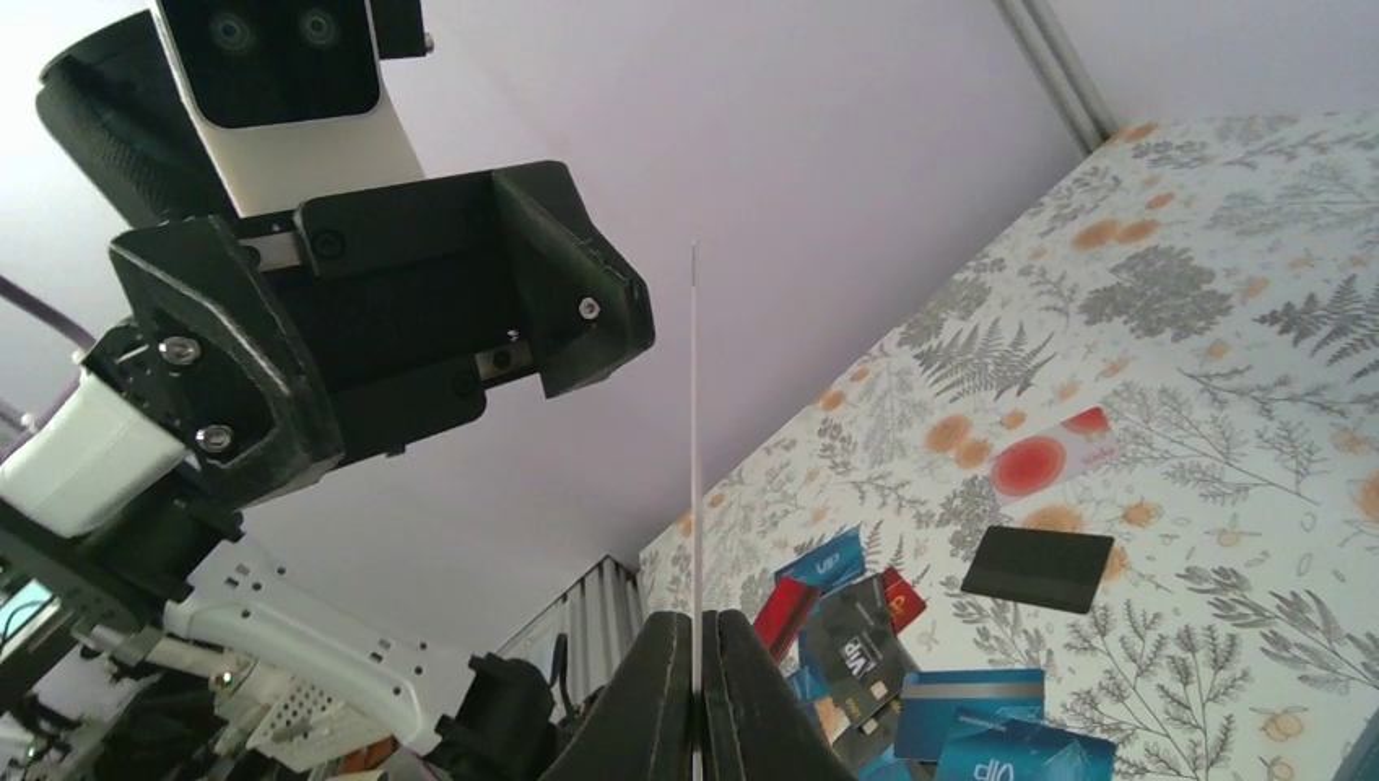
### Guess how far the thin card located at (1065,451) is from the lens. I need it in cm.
47.9 cm

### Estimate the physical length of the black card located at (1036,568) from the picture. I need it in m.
0.080 m

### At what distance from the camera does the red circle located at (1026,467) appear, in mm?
494 mm

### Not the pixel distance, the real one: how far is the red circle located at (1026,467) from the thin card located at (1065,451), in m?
0.028 m

